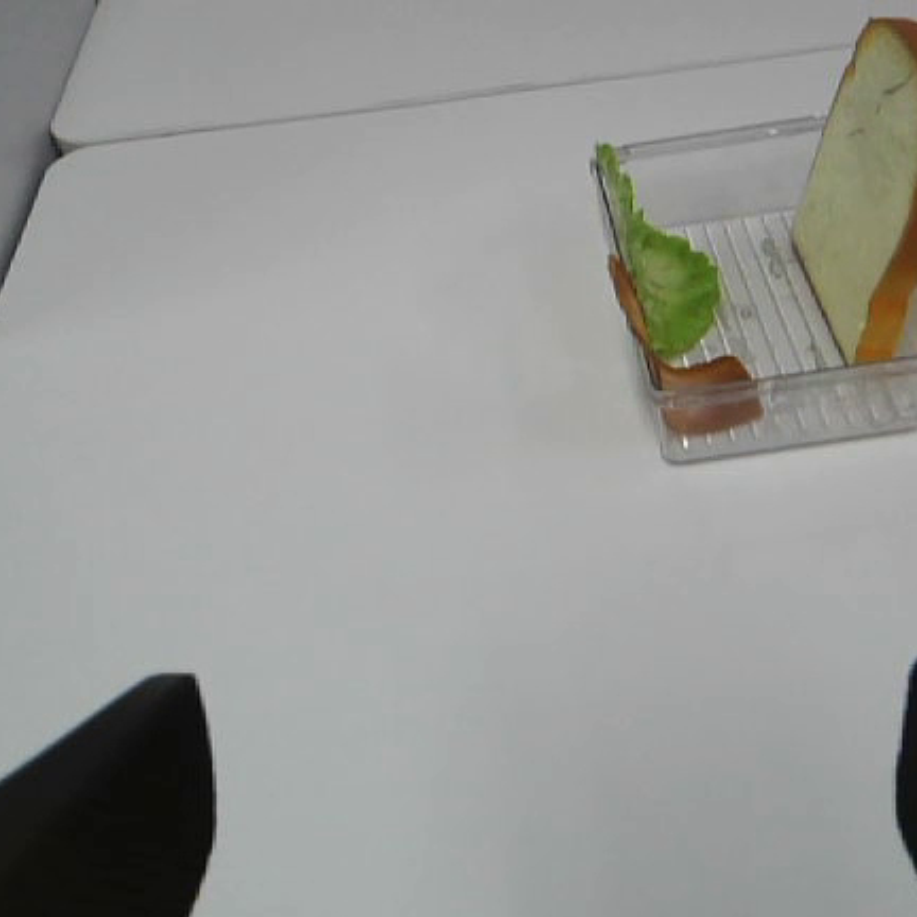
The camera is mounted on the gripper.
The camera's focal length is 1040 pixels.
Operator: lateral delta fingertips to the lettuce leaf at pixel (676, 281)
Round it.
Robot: Right 7 cm.
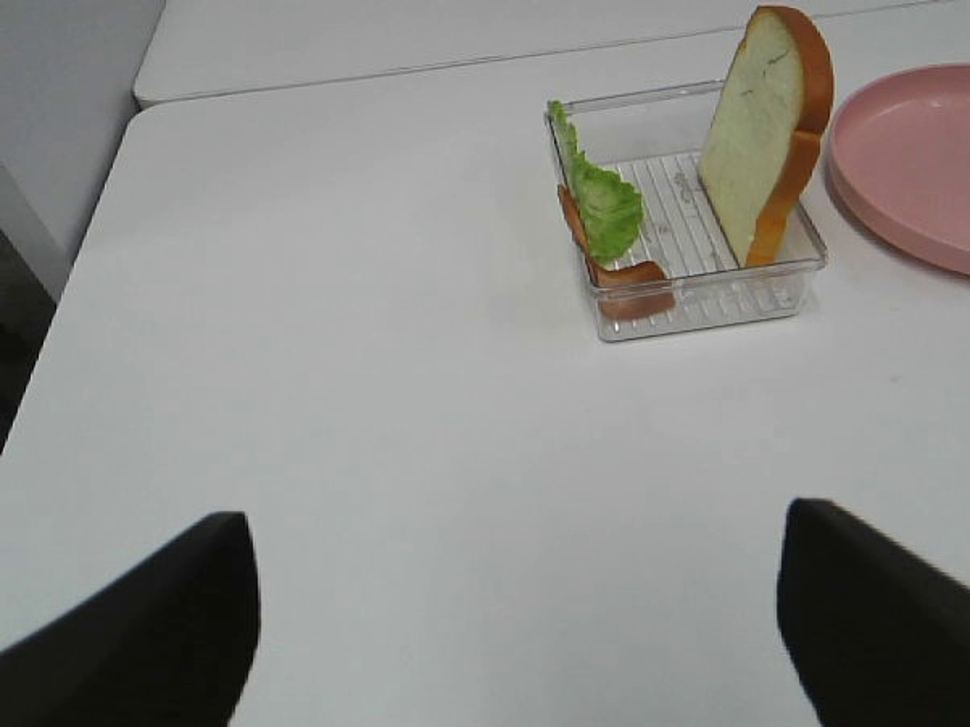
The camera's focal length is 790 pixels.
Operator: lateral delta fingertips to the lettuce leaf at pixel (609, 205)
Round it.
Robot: Right 7 cm.
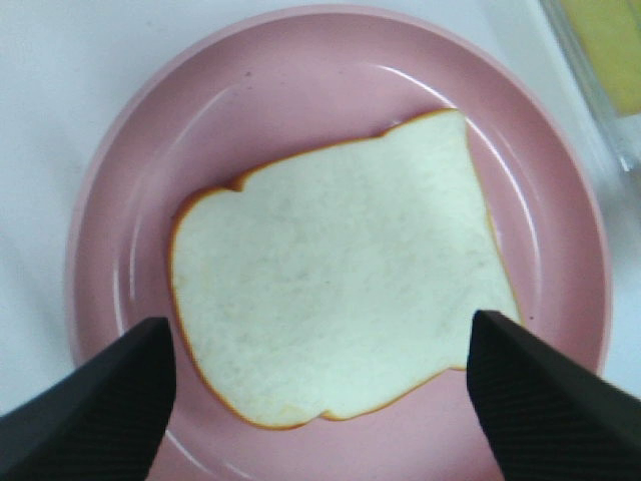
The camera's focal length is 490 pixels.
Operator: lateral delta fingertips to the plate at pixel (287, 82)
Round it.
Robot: Left 1 cm.
